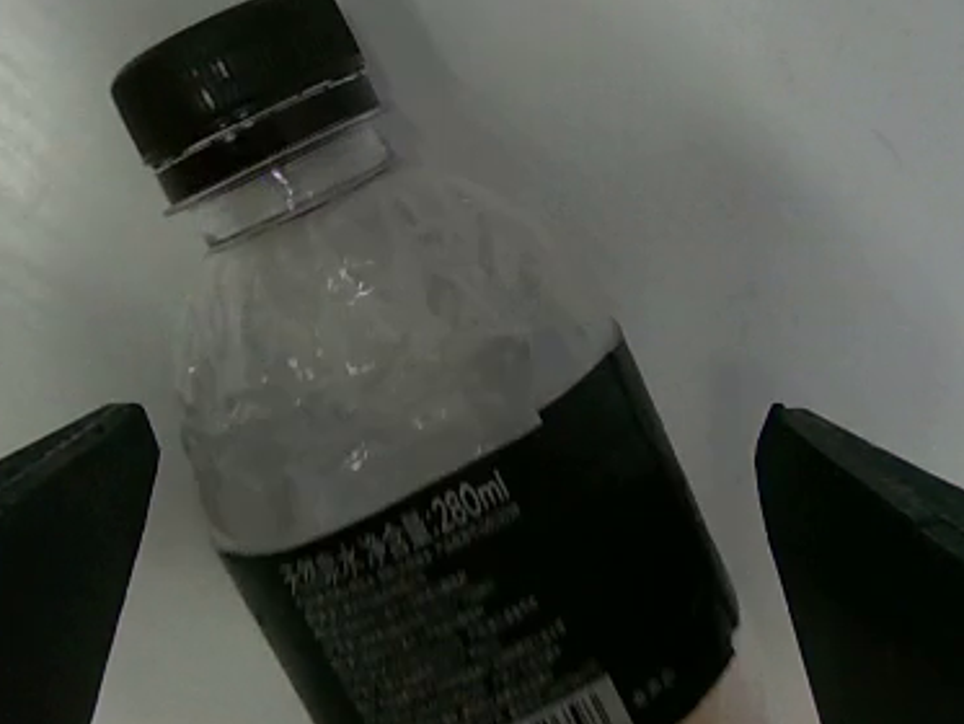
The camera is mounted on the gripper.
Q1. In this image, is the black-labelled bottle @ (463,575) less than 20 mm from the tips of the fingers? Write 1 for yes and 0 for no.
A1. 0

